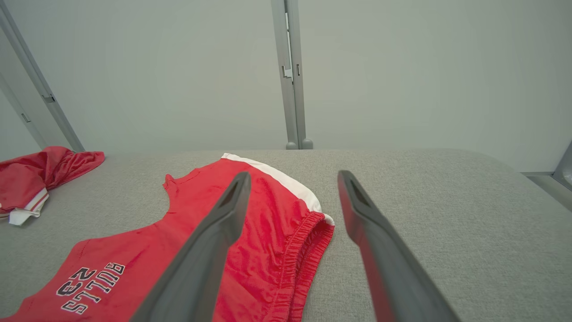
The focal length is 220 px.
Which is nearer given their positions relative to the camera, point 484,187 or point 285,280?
point 285,280

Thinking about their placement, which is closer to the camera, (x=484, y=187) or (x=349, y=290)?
(x=349, y=290)

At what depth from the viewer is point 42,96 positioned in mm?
826

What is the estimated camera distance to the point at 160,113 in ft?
2.639

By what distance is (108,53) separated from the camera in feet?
2.355

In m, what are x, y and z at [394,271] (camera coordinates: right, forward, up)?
(0.030, 0.061, -0.031)

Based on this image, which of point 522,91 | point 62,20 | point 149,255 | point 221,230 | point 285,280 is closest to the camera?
point 221,230

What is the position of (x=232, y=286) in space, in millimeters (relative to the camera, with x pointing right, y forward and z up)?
(-49, 195, -113)

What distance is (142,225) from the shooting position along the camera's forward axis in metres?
0.303

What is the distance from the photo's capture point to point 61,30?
0.697m

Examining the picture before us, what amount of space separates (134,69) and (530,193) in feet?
3.392

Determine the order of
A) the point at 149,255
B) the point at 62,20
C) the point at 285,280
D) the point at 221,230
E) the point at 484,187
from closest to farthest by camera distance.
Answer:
1. the point at 221,230
2. the point at 285,280
3. the point at 149,255
4. the point at 484,187
5. the point at 62,20

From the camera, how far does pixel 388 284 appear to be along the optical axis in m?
0.060

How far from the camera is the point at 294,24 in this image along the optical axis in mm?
615

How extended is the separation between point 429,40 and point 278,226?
2.157 ft

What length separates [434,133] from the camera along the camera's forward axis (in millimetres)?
715

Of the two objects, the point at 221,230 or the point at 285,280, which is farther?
the point at 285,280

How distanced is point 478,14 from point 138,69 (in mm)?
1017

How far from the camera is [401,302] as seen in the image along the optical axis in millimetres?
55

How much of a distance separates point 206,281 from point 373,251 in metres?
0.050

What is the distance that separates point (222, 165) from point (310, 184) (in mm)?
174

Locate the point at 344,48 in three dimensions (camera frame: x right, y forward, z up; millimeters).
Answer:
(165, 630, 321)

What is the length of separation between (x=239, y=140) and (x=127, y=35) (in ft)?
1.594
